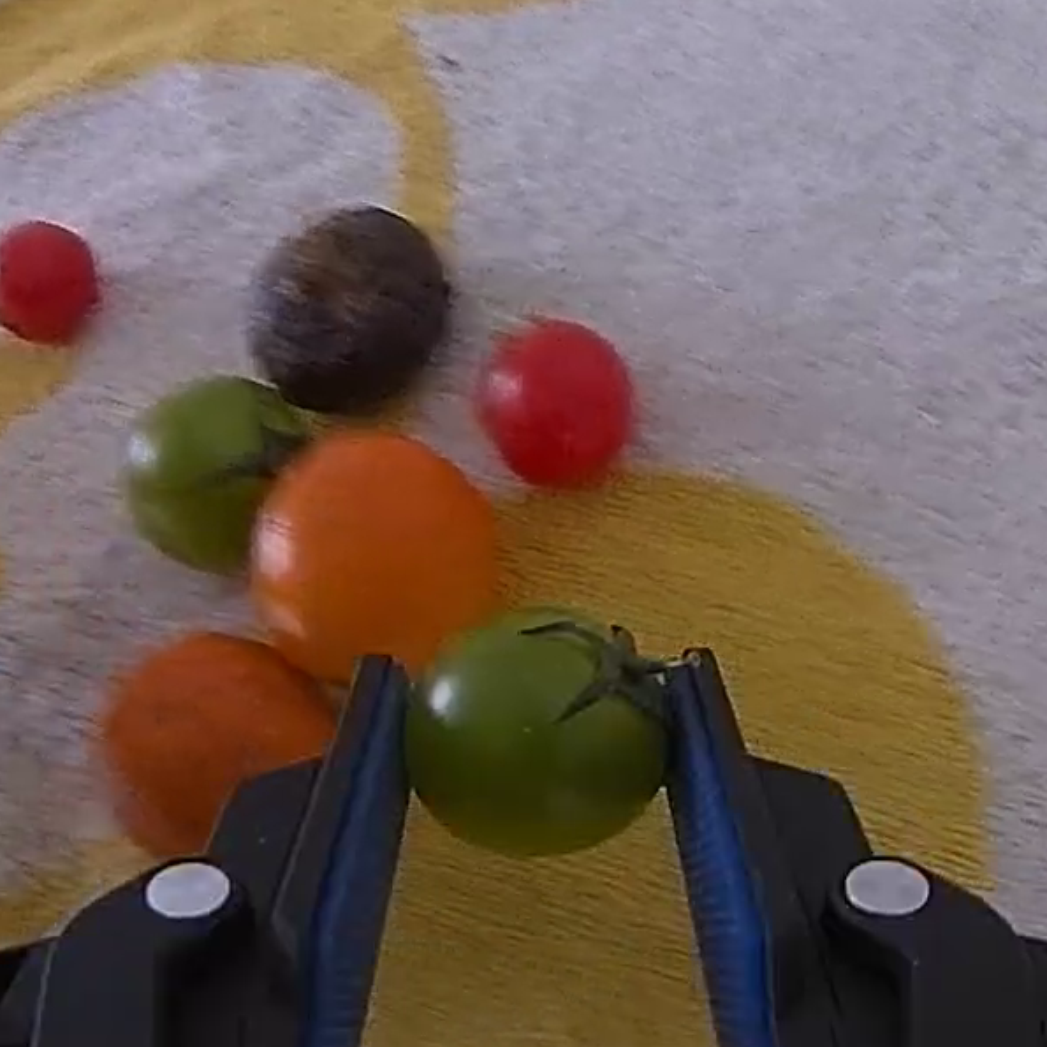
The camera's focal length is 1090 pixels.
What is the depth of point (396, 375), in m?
0.193
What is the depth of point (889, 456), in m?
0.168
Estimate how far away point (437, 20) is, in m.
0.259
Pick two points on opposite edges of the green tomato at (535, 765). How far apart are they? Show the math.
True size ~ 2.6 cm
Edge pixels: (535, 609), (535, 854)
Size in pixels = 854 - 609 = 245 px
